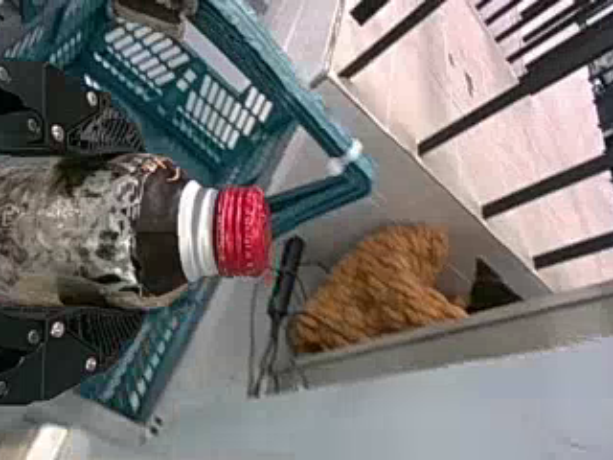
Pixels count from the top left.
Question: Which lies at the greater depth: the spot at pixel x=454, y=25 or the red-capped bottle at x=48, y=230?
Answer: The spot at pixel x=454, y=25.

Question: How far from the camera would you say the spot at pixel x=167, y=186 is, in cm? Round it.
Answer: 14 centimetres.

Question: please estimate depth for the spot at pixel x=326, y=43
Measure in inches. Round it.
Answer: 37 inches.

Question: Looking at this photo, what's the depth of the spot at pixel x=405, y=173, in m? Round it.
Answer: 1.03 metres.

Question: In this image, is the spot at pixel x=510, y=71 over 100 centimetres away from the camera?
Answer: Yep.

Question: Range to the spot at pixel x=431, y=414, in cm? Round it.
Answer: 19 centimetres.

